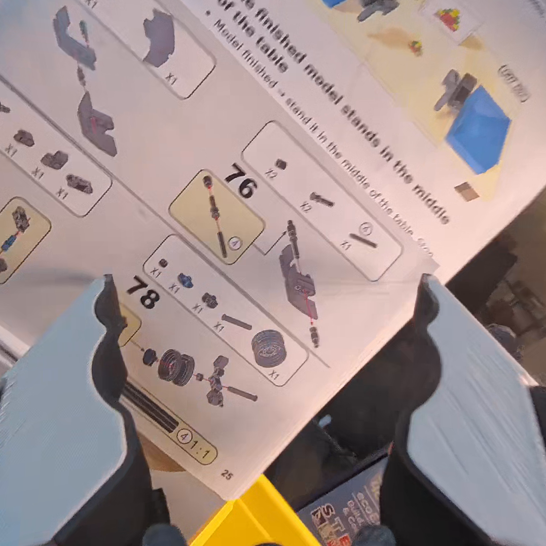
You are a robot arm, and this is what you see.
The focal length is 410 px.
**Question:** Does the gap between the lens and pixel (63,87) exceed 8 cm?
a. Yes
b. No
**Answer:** a.

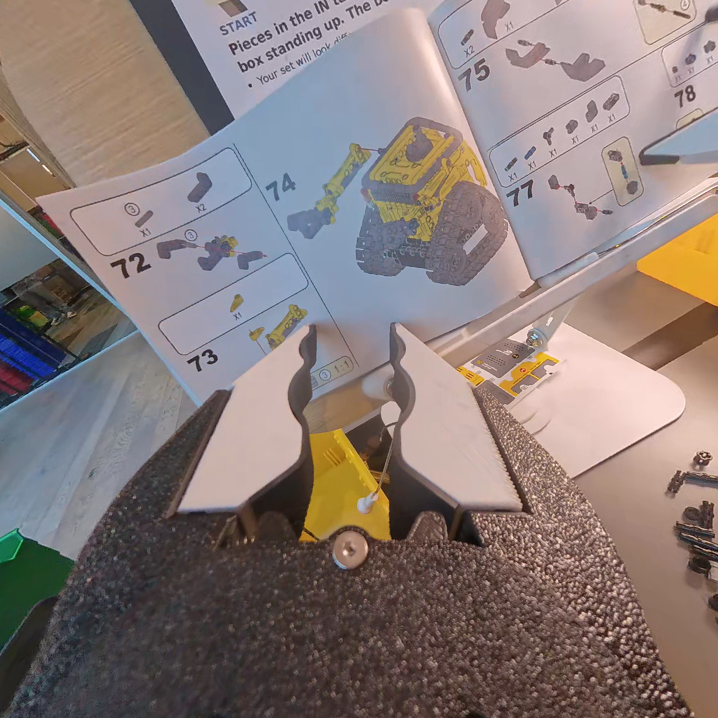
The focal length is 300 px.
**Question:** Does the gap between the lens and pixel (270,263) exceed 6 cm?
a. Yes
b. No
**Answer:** a.

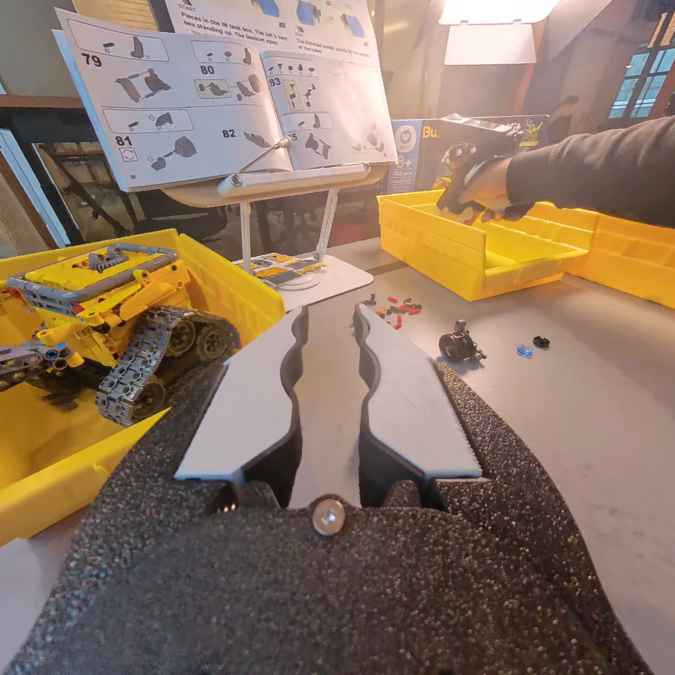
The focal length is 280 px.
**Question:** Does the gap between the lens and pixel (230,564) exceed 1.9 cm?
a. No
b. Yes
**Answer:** b.

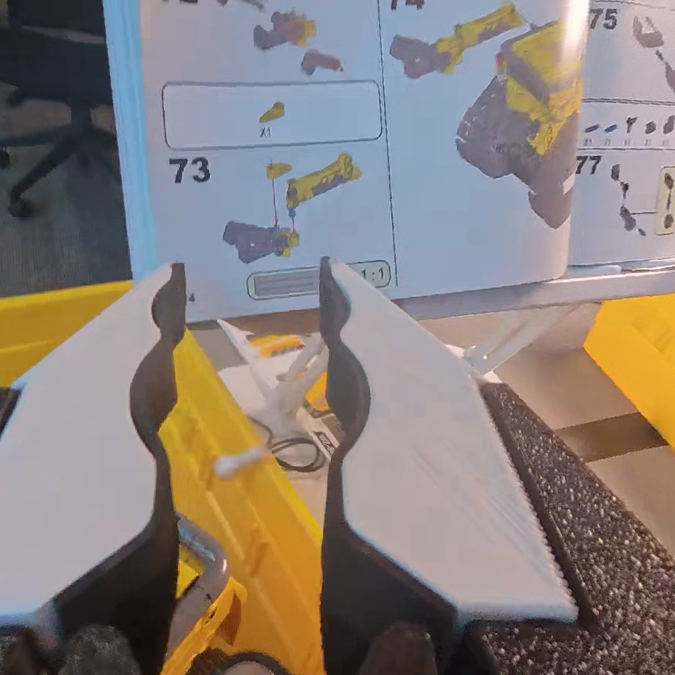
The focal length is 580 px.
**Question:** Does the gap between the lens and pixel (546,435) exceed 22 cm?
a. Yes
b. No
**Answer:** b.

